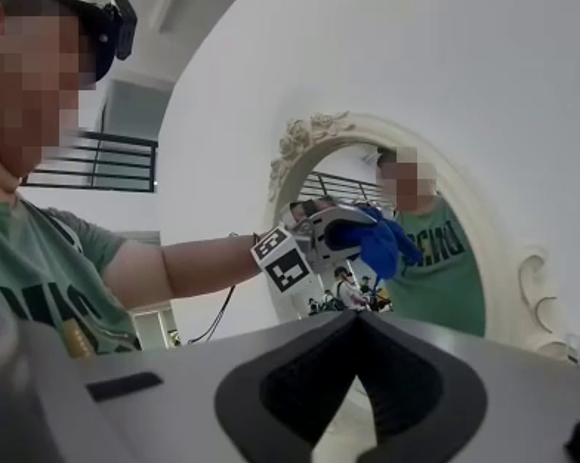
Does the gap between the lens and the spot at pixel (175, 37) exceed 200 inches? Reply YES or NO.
NO

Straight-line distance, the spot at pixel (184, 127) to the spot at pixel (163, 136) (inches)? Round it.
48 inches

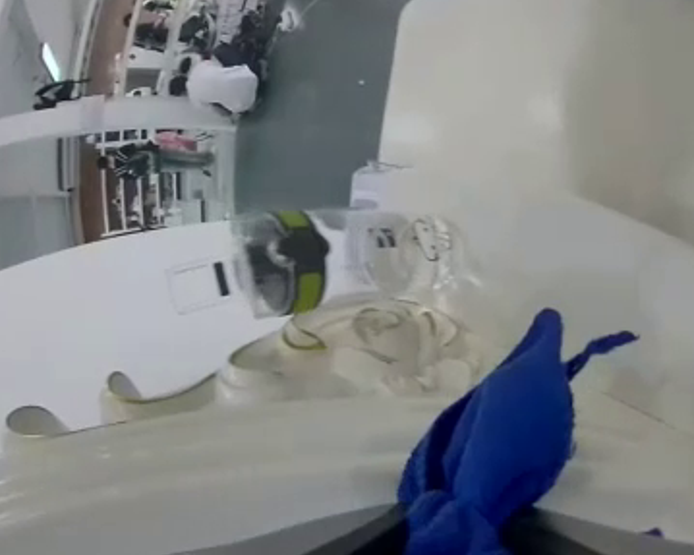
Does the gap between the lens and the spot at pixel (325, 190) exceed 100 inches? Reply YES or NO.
NO

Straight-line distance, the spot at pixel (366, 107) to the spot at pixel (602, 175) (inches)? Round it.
66 inches

